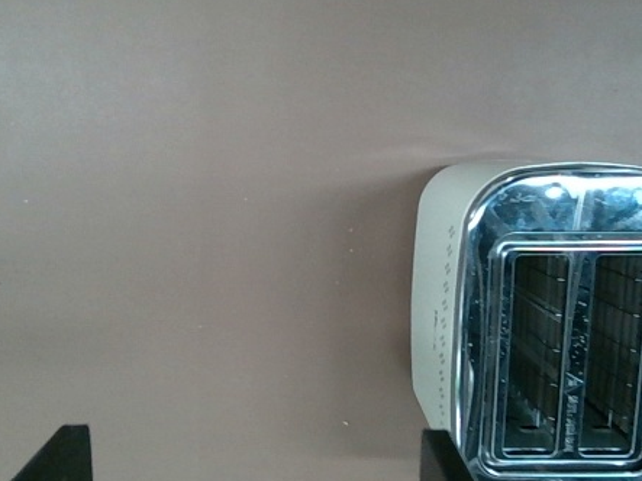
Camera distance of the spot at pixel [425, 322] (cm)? 47 cm
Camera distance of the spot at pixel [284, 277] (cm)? 54 cm
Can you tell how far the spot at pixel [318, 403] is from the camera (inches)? 22 in
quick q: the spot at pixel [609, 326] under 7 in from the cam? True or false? false
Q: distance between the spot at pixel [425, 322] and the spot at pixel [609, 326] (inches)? 5 in
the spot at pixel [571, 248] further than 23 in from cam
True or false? false
